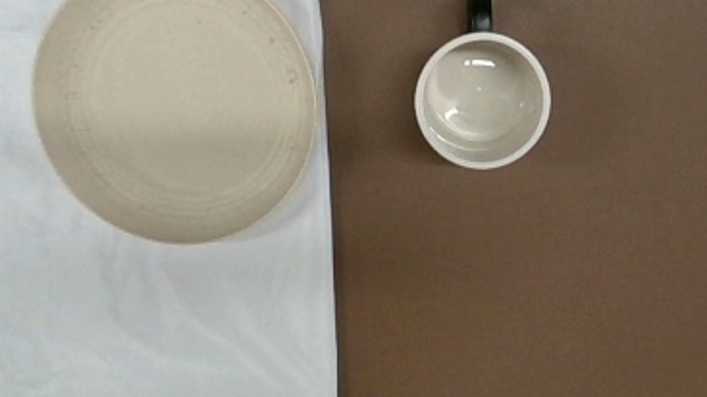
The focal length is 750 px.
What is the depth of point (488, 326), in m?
0.64
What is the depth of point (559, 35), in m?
0.59
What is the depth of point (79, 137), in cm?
60.4
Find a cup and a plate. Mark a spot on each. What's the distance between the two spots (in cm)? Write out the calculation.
Cup: at (482, 89), depth ≈ 59.4 cm
Plate: at (174, 99), depth ≈ 60.1 cm
Difference across the image ≈ 24.8 cm
Depth difference = 60.1 - 59.4 = 0.7 cm
Total distance = √(difference across the image² + depth difference²) = √(24.8² + 0.7²) = 24.8 cm
